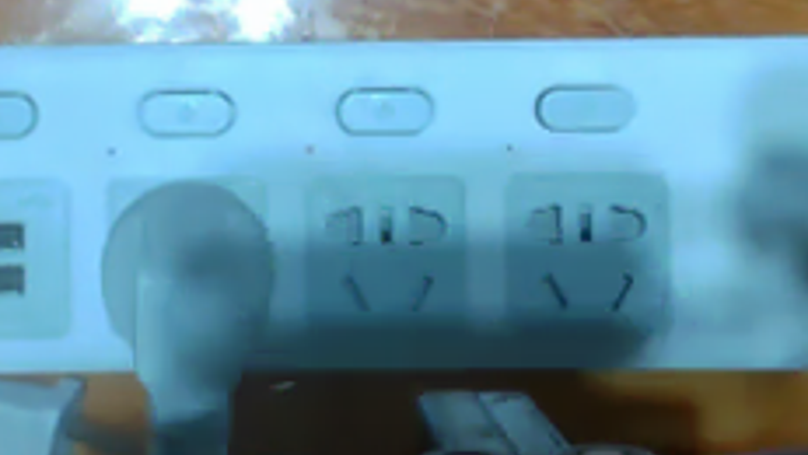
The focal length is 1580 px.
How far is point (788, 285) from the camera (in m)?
0.334
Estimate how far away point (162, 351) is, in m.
0.303
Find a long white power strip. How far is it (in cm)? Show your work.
Position in the image: (540, 201)
Edge pixels: (345, 42), (348, 364)
Apparent size = sqrt((348 - 345)^2 + (364 - 42)^2) = 322 px
Actual size: about 6.8 cm
Distance from the camera = focal length * actual size / apparent size = 1580 * 6.8 / 322 = 33.4 cm
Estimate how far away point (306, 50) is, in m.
0.334
